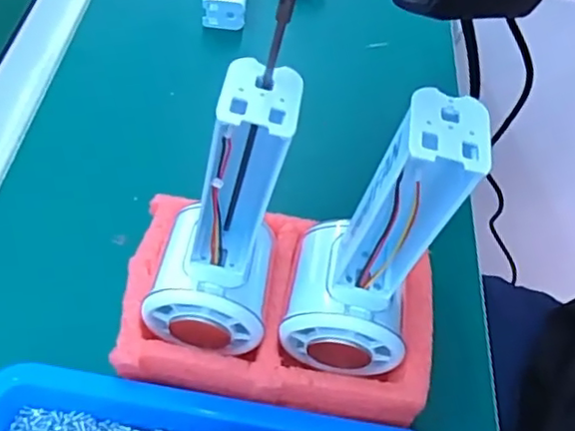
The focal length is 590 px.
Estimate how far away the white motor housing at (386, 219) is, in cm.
23.8
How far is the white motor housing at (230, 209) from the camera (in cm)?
24.0
